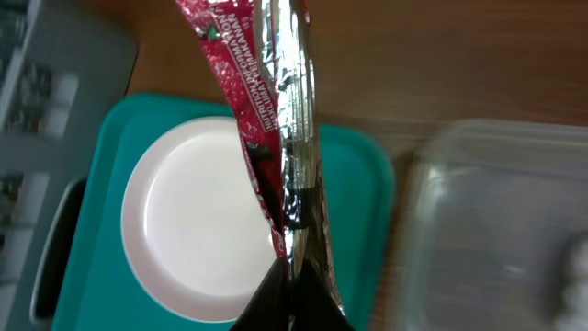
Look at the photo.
Calculate the distance from pixel (403, 80) to pixel (408, 54). Give it in m. Leave out the unit.
=> 0.025
Which one is more in the foreground, pixel (348, 281) or pixel (236, 91)?
=> pixel (236, 91)
In this picture, how far from the camera is pixel (503, 258) in m? Leave out the unit.
=> 0.241
Give the depth of pixel (571, 258) relative to the camera. Give it in m. Leave out the unit.
=> 0.231
